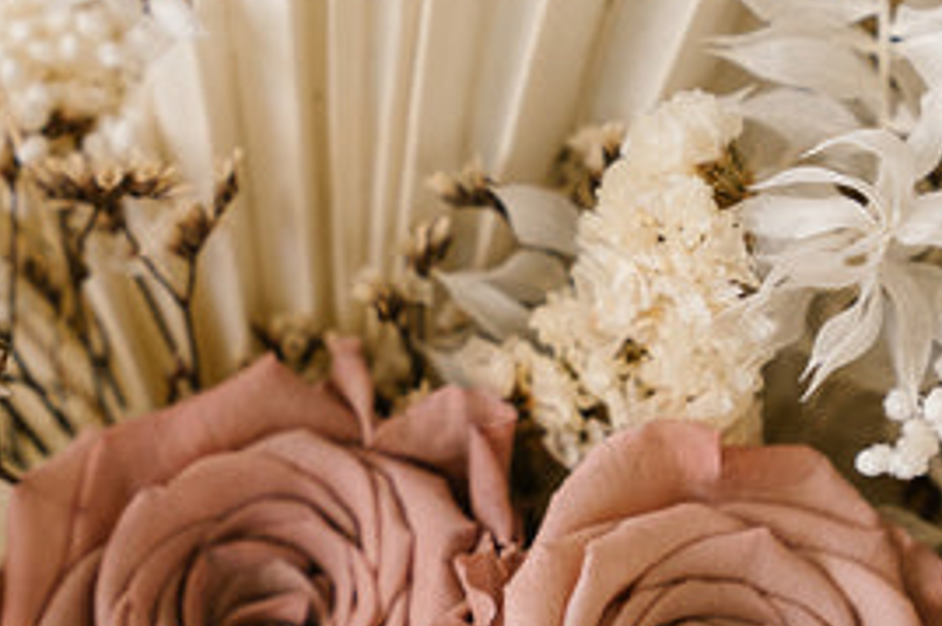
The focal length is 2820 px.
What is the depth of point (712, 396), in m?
0.29
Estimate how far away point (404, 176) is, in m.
0.32
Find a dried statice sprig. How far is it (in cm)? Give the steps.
Pixel: (646, 295)
Edge pixels: (569, 466), (730, 110)
Apparent size = sqrt((730 - 569)^2 + (466 - 110)^2) = 391 px
True size ≈ 4.0 cm
Depth = focal length * true size / apparent size = 2820 * 4.0 / 391 = 28.8 cm
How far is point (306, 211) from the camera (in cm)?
32.0
